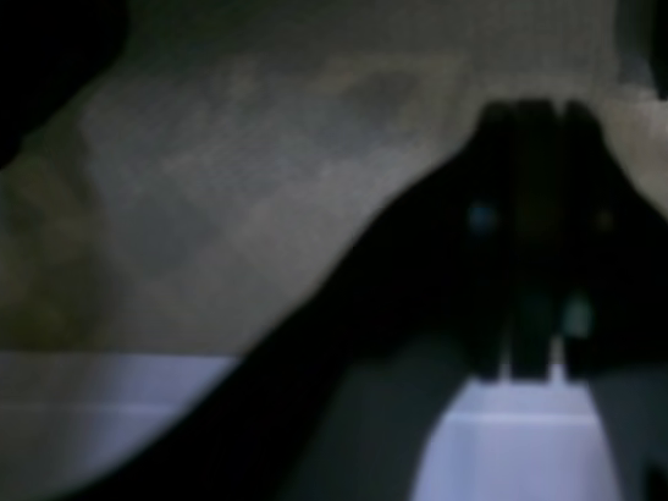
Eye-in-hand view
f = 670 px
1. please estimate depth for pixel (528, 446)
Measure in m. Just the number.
1.021
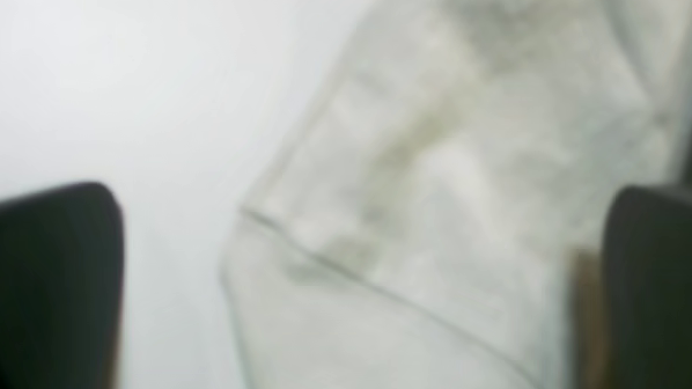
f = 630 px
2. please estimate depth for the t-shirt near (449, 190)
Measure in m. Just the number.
0.122
